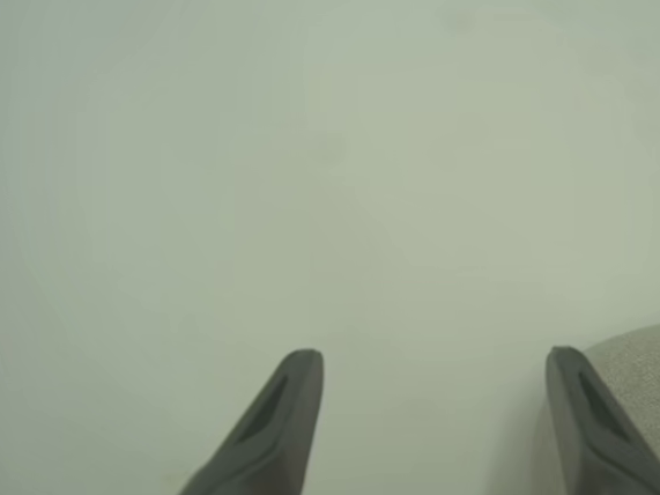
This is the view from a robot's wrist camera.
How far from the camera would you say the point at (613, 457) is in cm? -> About 7.1 cm from the camera.
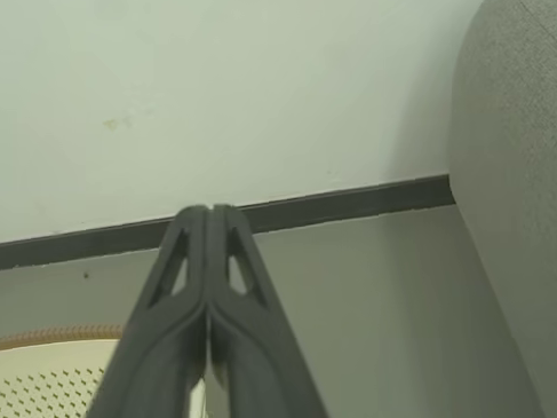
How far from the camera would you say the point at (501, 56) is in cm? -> About 43.1 cm from the camera.
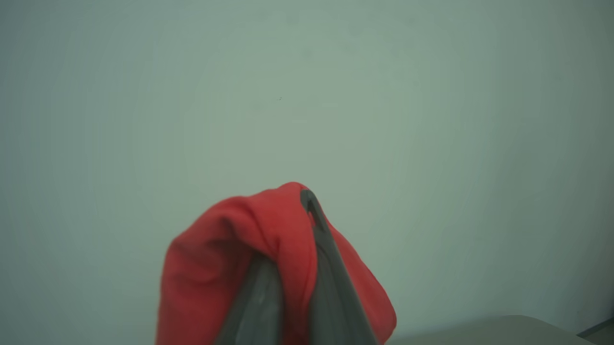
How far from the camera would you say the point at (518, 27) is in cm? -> About 58.7 cm from the camera.
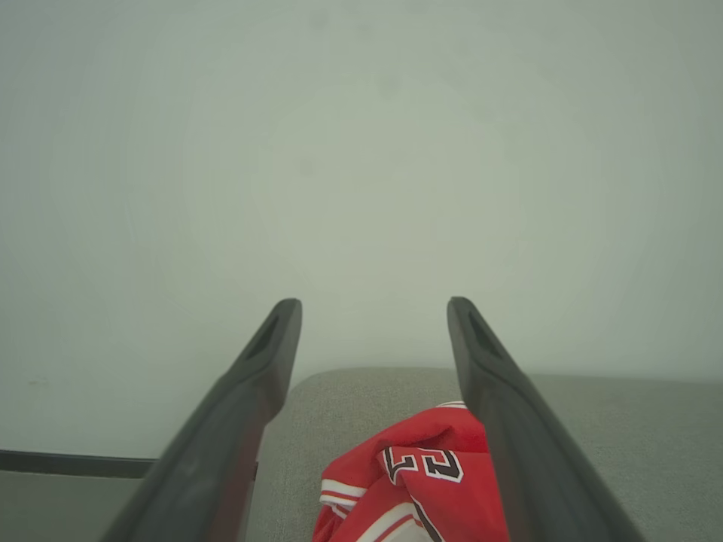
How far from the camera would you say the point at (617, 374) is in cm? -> About 58.1 cm from the camera.
